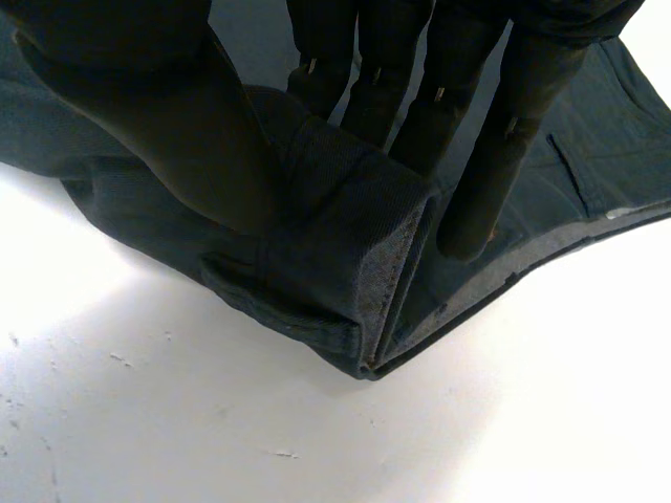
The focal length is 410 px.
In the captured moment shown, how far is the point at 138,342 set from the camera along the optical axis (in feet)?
0.481

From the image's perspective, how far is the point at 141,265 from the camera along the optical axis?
0.156m

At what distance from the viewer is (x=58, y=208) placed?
155 mm

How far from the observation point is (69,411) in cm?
13.4

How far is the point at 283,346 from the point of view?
162 mm
